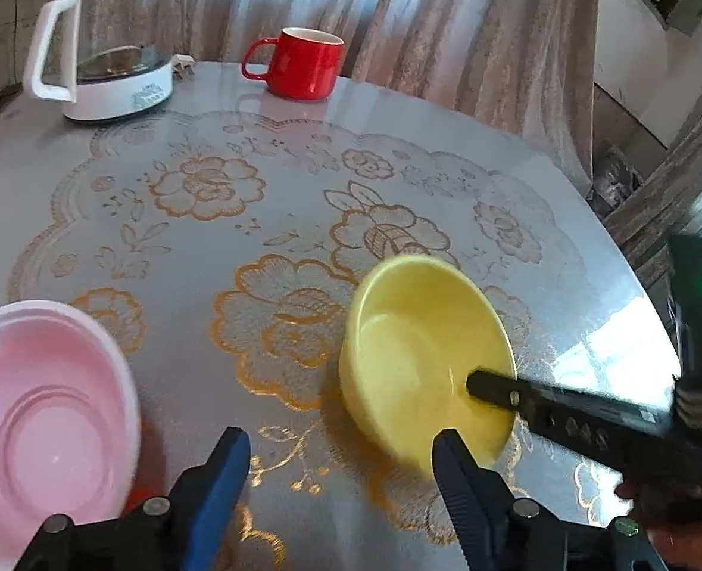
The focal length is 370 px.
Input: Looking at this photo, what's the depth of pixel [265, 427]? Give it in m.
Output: 0.171 metres
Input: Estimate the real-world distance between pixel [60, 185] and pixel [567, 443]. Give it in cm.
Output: 37.8 centimetres
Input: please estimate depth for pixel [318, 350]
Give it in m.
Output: 0.211 metres
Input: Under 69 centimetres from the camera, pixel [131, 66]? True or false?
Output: true
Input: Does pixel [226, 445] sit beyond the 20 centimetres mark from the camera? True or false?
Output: false
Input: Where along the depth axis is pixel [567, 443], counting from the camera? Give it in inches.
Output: 4.3 inches
